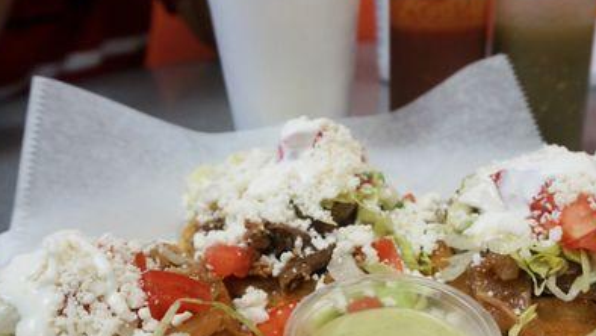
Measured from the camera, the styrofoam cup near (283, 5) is 46.3 centimeters away.
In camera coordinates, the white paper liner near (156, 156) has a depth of 45.9 centimeters.
